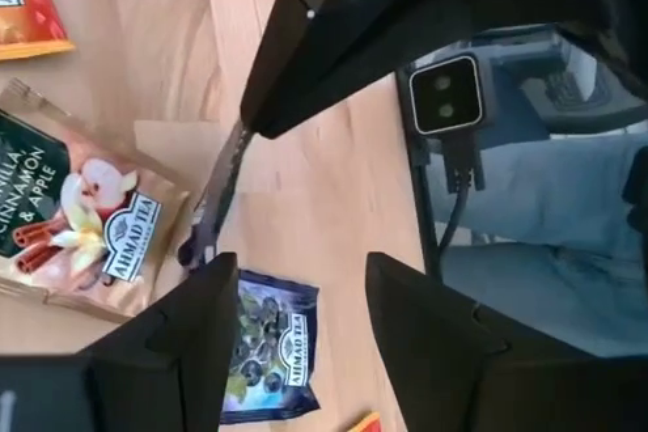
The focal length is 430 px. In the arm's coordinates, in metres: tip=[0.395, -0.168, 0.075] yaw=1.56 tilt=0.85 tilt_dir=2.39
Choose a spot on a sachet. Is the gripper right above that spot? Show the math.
Sachet: at (216, 203)
Going straight down, the gripper lands at: (170, 285)
Offset right in the image ≈ -0.014 m, after correcting for the viewing angle (in raw pixels, the point is right of the landing spot)
Offset up in the image ≈ 0.021 m
Image right, in the arm's axes = (cos(yaw), sin(yaw)) = (cos(1.56), sin(1.56)) = (0.011, 1.000)
Image up, in the arm's axes = (-sin(yaw), cos(yaw)) = (-1.000, 0.011)
Move = offset right × image right + offset up × image up = -0.014 × (0.011, 1.000) + 0.021 × (-1.000, 0.011) = (-0.021, -0.014) m
Target = tip + move = (0.395, -0.168) + (-0.021, -0.014) = (0.374, -0.182) m
Distance to move = √((-0.021)² + (-0.014)²) = 0.025 m
Lined up (within 0.02 m)? 0.025 ≥ 0.02, so no
